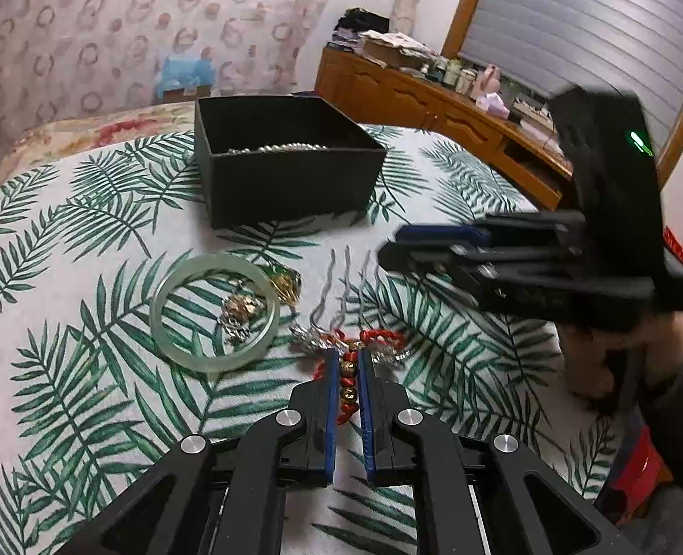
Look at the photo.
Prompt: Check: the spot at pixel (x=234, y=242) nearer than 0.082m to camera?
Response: no

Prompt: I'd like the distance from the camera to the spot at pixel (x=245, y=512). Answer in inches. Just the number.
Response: 1.8

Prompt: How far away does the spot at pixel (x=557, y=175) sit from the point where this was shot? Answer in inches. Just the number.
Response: 40.0

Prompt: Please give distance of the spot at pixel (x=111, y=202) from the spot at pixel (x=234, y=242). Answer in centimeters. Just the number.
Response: 12.0

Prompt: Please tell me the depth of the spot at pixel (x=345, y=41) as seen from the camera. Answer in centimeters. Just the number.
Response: 168.8

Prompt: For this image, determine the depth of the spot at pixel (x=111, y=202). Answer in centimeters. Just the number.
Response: 19.1

